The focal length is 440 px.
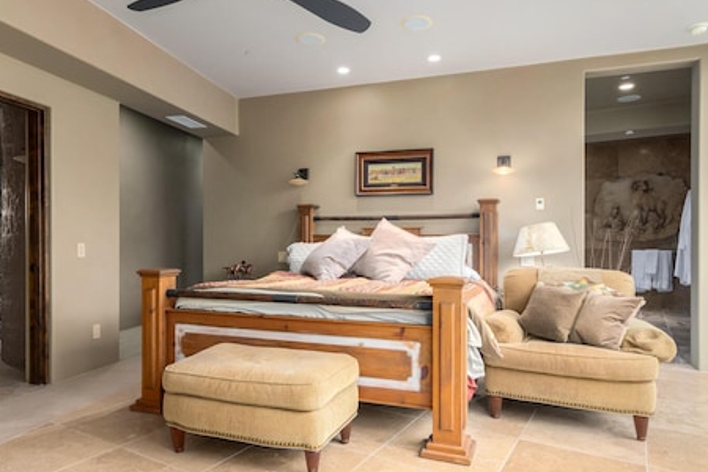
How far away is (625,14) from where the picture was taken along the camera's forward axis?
3291 mm

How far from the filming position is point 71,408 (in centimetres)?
289

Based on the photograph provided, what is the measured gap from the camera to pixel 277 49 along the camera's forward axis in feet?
12.8

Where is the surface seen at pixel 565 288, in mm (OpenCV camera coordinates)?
(1362, 341, 2850)

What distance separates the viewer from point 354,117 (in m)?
4.80

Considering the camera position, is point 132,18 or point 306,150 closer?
point 132,18

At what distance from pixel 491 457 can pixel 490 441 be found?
0.19 meters

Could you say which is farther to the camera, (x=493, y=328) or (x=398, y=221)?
(x=398, y=221)

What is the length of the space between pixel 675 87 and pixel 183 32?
5.16 meters

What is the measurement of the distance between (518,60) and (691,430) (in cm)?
320

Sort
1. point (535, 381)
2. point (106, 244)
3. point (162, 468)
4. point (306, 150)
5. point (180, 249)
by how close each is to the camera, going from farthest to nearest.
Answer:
point (180, 249), point (306, 150), point (106, 244), point (535, 381), point (162, 468)

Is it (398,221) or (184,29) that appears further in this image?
(398,221)

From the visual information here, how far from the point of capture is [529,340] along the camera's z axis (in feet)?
9.03

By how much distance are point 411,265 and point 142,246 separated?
381 cm

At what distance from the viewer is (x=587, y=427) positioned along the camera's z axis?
2.56m

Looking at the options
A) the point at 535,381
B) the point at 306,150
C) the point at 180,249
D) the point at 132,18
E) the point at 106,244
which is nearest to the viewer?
the point at 535,381

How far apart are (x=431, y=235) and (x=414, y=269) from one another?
2.72 ft

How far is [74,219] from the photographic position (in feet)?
11.9

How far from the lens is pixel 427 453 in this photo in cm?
218

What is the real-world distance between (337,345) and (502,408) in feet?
4.16

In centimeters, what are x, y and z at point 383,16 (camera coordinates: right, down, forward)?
(22, -163, 332)

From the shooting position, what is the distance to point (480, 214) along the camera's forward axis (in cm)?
424

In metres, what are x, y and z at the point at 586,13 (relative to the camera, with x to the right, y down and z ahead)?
(1.70, -1.63, 3.27)
